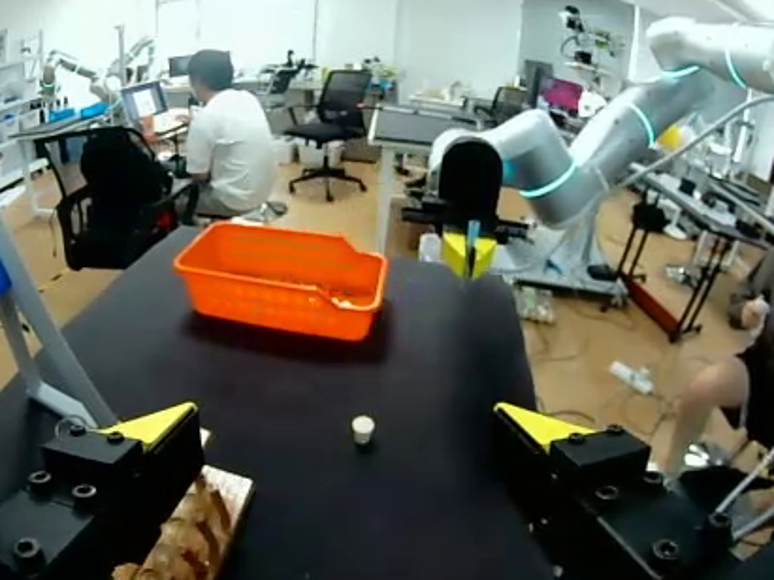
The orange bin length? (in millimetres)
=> 322
